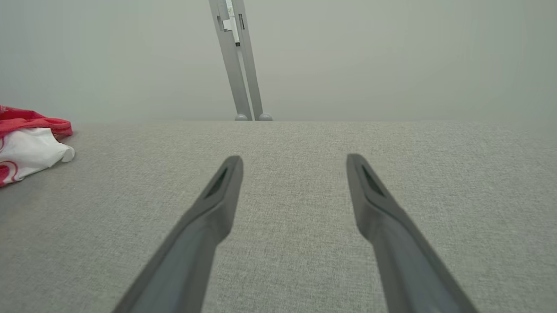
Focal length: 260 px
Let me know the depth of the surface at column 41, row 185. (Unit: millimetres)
About 341 millimetres from the camera.
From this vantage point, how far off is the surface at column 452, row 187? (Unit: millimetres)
Somewhere near 245 millimetres.
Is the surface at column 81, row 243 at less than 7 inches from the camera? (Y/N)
N
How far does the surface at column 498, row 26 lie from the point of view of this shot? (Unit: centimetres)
It's 49.5 centimetres away.
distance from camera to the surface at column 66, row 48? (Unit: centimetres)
75.4 centimetres or so.
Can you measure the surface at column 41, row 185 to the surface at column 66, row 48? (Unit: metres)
0.636 metres or so.
